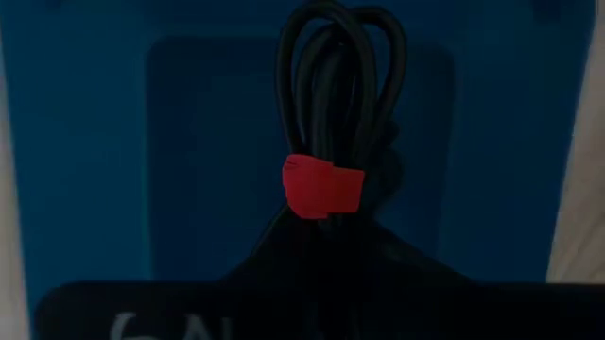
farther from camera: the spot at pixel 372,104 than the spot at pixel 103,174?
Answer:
no
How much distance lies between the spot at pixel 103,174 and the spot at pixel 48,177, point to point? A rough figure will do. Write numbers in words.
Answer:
three centimetres
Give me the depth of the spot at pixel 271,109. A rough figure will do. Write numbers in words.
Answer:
fifteen centimetres
